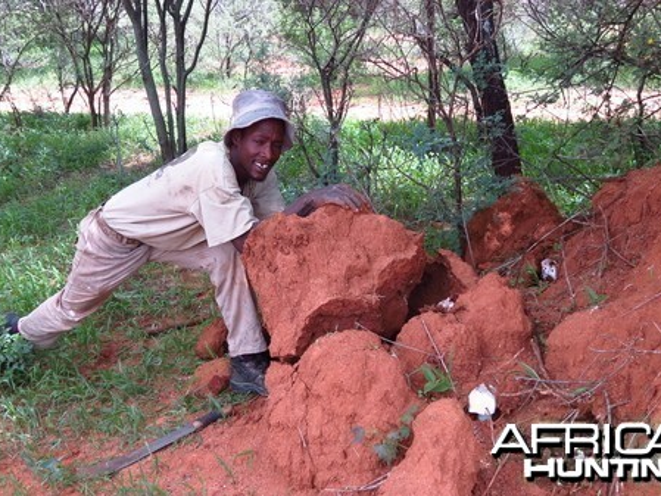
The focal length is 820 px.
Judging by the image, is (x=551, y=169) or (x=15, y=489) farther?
(x=551, y=169)

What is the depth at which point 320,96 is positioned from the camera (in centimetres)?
602

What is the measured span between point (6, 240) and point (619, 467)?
5656 millimetres

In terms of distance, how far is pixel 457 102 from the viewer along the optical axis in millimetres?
4599

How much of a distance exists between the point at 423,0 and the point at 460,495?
9.96 feet

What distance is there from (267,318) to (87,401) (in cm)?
119

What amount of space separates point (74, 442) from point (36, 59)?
13.5 m

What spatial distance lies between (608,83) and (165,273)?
3264mm

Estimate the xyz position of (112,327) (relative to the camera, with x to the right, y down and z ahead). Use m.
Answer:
(-1.33, 0.49, 4.97)

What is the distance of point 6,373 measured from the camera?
4172 millimetres

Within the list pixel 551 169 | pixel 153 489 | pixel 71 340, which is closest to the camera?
pixel 153 489

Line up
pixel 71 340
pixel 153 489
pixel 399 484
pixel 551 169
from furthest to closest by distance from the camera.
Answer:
1. pixel 551 169
2. pixel 71 340
3. pixel 153 489
4. pixel 399 484

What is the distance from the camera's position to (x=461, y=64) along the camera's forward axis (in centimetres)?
446

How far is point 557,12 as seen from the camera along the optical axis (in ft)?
19.0

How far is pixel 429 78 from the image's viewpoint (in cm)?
466

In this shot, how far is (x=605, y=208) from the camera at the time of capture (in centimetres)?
394

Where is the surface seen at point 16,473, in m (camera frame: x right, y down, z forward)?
(-1.35, 0.97, 3.51)

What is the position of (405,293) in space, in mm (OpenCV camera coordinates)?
(326, 198, 3553)

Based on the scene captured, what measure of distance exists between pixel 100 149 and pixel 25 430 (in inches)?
254

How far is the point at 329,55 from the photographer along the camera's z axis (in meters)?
5.83

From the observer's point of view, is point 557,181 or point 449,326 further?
point 557,181

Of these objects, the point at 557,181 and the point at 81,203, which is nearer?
the point at 557,181

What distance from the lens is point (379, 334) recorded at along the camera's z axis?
3.45 meters
